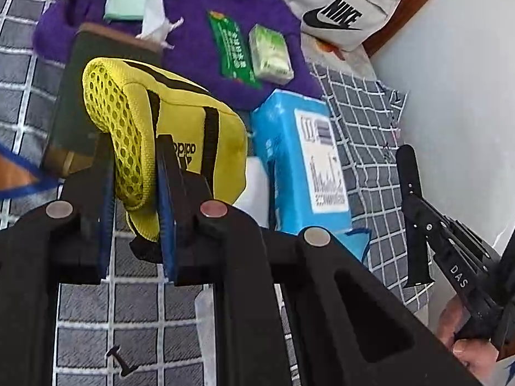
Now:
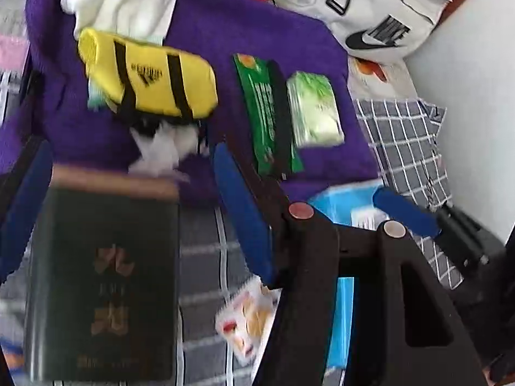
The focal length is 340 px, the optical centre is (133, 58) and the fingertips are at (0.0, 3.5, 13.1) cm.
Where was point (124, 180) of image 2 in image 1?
[130, 38]
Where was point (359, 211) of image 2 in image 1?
[302, 111]
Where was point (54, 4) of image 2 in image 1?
out of view
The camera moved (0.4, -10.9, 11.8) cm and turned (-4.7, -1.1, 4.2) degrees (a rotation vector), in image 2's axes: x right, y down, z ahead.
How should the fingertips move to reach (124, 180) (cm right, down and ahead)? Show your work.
In image 1: (130, 38)
Lens distortion: small
With the camera's turn undone = (130, 38) rotated by (4.7, 1.1, -4.2) degrees = (134, 10)
Shift in y = 10 - 180 = -170 px
Pixels from centre = 10 - 58 = -48 px
Depth = (focal length × move down - pixels from centre × move ahead) / shift = (340 × (-10.9) - (-48) × 11.8) / (-170) = (-3706 - (-566.4)) / (-170) = -3139.6 / (-170) = 18.5 cm
Right of the camera ≈ -0.5 cm
Down from the camera ≈ 6.9 cm
Offset = (right, down, depth) - fingertips = (-0.5, 6.9, 18.5) - (0.0, 3.5, 13.1) = (-0.5, 3.4, 5.4) cm
Between the fingers? no
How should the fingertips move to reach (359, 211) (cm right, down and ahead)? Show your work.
In image 1: (302, 111)
Lens distortion: too large to triangulate
Estimated depth ≈ 21.3 cm
Right of the camera ≈ 18.6 cm
Down from the camera ≈ 12.5 cm
Offset = (right, down, depth) - fingertips = (18.6, 12.5, 21.3) - (0.0, 3.5, 13.1) = (18.6, 9.0, 8.2) cm
Between the fingers? no
